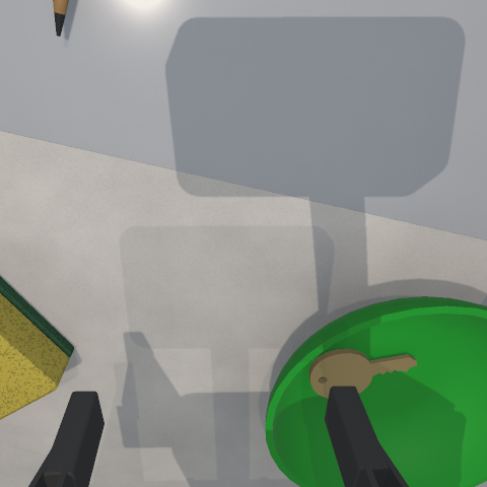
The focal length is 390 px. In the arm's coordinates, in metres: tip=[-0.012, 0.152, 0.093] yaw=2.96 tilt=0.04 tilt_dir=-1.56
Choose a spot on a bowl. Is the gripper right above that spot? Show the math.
Bowl: at (429, 407)
Where the gripper would land: (212, 316)
Error right in the image ≈ 0.104 m
Error up in the image ≈ -0.052 m
Image right, in the arm's axes = (cos(yaw), sin(yaw)) = (cos(2.96), sin(2.96)) = (-0.984, 0.181)
Image up, in the arm's axes = (-sin(yaw), cos(yaw)) = (-0.181, -0.984)
Move = error right · image right + error up · image up = 0.104 · (-0.984, 0.181) + (-0.052) · (-0.181, -0.984) = (-0.093, 0.070) m
Target = tip + move = (-0.012, 0.152) + (-0.093, 0.070) = (-0.105, 0.222) m
Length of the move = √((-0.093)² + 0.070²) = 0.116 m
Lined up (within 0.02 m)? 0.116 ≥ 0.02, so no
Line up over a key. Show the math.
Key: at (352, 369)
Where the gripper would land: (212, 316)
Error right in the image ≈ 0.062 m
Error up in the image ≈ -0.023 m
Image right, in the arm's axes = (cos(yaw), sin(yaw)) = (cos(2.96), sin(2.96)) = (-0.984, 0.181)
Image up, in the arm's axes = (-sin(yaw), cos(yaw)) = (-0.181, -0.984)
Move = error right · image right + error up · image up = 0.062 · (-0.984, 0.181) + (-0.023) · (-0.181, -0.984) = (-0.057, 0.034) m
Target = tip + move = (-0.012, 0.152) + (-0.057, 0.034) = (-0.069, 0.186) m
Length of the move = √((-0.057)² + 0.034²) = 0.066 m
Already lined up (within 0.02 m)? 0.066 ≥ 0.02, so no
